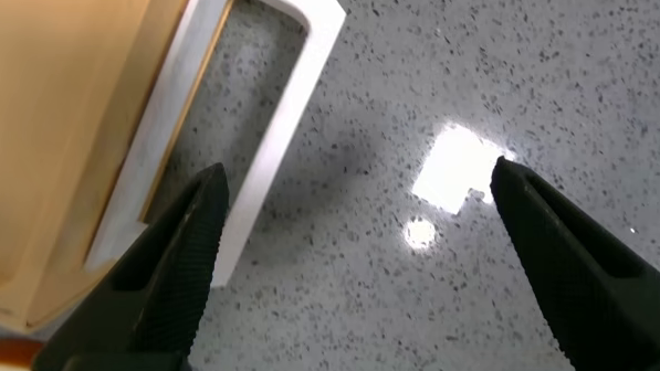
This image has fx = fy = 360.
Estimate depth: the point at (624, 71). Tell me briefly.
Maybe 20.4 cm.
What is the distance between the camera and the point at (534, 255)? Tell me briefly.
Its depth is about 9.6 cm.
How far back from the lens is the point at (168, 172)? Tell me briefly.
That's 19.5 cm.
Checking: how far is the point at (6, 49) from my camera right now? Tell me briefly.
Its depth is about 11.6 cm.
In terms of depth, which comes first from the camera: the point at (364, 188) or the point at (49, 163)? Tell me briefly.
The point at (49, 163) is in front.
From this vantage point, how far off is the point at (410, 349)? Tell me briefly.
Approximately 21.8 cm.
